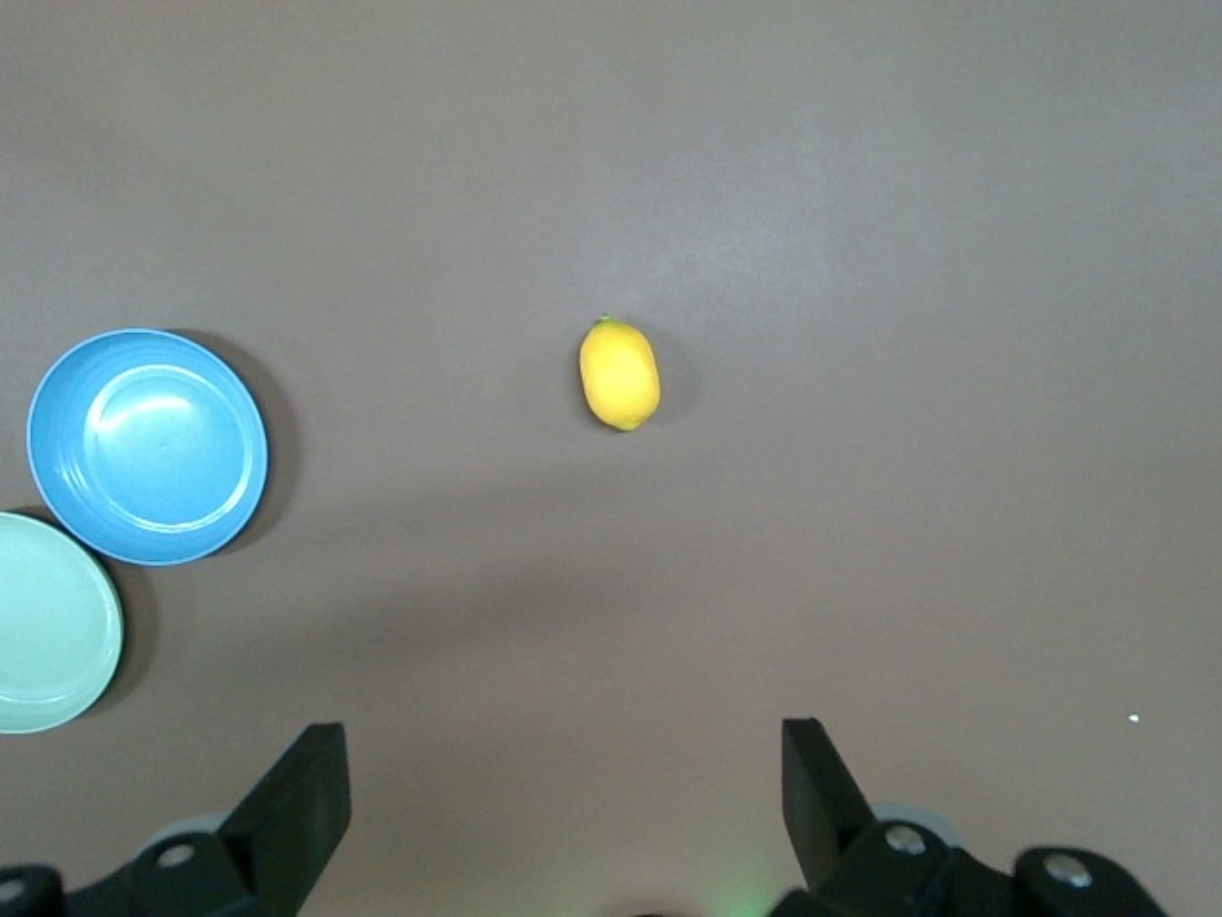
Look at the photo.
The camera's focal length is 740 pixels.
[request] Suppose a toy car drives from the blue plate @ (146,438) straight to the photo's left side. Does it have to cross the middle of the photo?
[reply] no
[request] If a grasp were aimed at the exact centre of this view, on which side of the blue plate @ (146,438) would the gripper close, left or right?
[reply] right
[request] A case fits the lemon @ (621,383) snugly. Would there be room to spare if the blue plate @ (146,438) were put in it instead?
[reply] no
